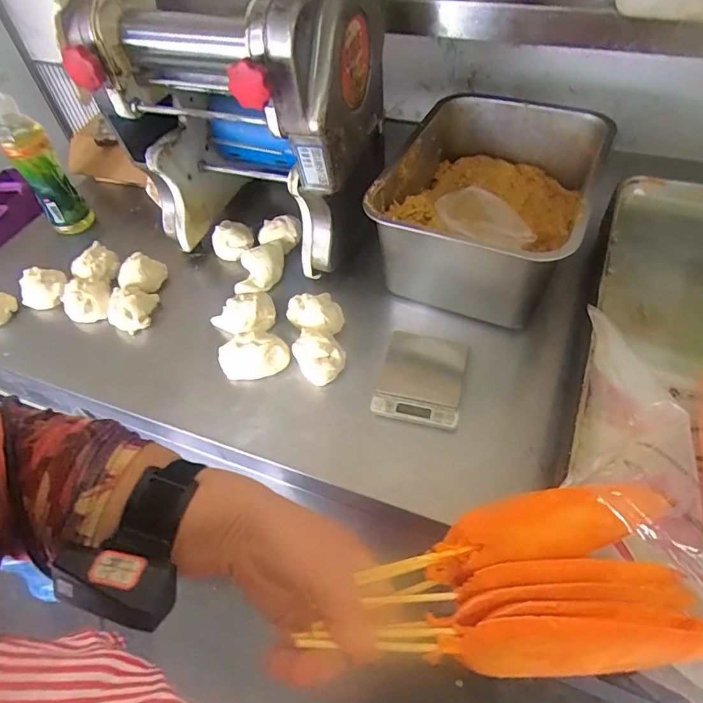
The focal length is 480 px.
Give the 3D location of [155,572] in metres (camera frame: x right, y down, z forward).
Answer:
(-0.116, 0.131, 0.287)

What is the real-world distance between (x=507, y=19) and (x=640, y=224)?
0.347m

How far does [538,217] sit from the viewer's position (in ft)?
2.347

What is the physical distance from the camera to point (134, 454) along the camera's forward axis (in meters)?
0.321

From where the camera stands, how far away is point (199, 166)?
2.463 feet

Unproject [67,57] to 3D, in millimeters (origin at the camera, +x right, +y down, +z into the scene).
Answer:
(-303, -315, 516)

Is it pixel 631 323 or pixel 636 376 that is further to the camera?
pixel 631 323

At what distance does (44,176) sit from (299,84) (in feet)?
1.702

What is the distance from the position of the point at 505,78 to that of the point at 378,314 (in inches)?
24.35

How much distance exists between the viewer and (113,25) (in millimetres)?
549

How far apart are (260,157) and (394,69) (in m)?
0.371

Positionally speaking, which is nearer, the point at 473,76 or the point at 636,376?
the point at 636,376

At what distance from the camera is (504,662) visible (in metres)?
0.289

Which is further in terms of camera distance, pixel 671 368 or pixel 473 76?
pixel 473 76

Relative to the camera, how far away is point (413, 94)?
100.8cm

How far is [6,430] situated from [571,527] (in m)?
0.391

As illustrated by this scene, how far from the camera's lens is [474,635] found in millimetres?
282

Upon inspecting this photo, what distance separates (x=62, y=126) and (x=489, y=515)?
1.525 m

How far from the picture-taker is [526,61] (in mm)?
907

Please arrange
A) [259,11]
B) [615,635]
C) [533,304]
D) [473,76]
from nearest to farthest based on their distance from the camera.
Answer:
[615,635]
[259,11]
[533,304]
[473,76]

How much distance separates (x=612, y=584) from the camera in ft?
1.050

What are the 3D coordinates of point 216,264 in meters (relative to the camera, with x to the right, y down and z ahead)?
(-0.221, -0.143, 0.789)

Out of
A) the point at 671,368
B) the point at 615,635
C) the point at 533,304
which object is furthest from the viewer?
the point at 533,304
